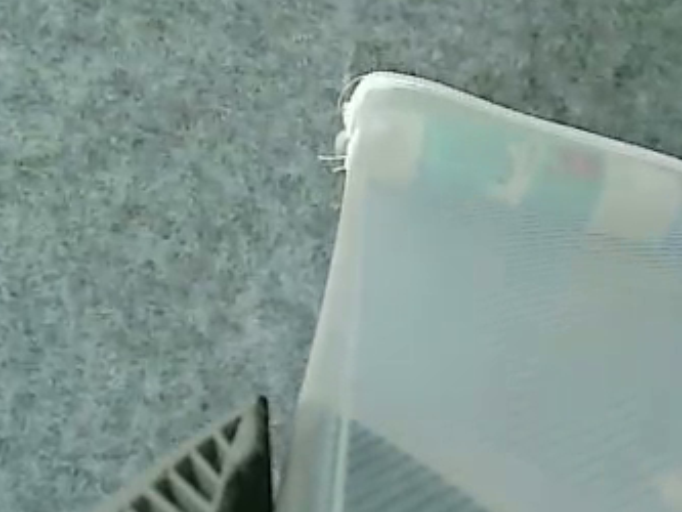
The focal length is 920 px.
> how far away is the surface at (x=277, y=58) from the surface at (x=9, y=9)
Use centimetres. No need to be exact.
Estimated: 7 centimeters.
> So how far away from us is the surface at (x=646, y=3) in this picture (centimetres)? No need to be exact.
Looks like 25 centimeters.
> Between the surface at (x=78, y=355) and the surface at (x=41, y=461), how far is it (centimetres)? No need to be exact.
Close to 3 centimeters.
